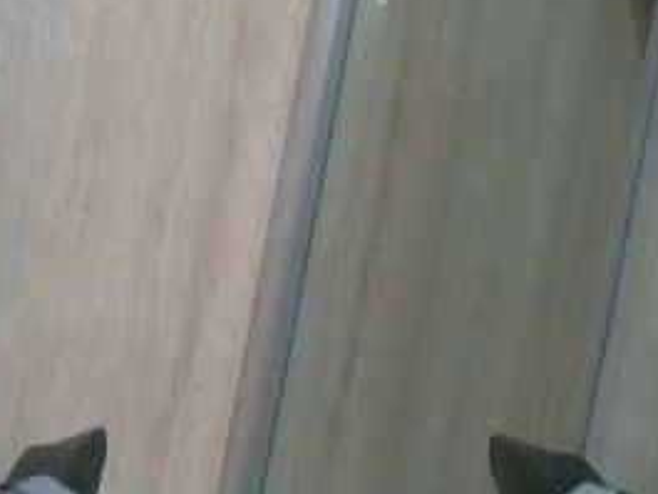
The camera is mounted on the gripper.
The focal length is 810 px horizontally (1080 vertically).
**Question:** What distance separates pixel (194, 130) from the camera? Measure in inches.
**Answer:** 32.1

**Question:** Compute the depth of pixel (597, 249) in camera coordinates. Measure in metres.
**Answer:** 0.672

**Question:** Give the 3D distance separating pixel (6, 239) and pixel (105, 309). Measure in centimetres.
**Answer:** 11.7

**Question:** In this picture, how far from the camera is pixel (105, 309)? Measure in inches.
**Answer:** 30.6

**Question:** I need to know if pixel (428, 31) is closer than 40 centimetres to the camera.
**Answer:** No

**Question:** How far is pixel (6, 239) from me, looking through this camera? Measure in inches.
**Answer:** 27.4

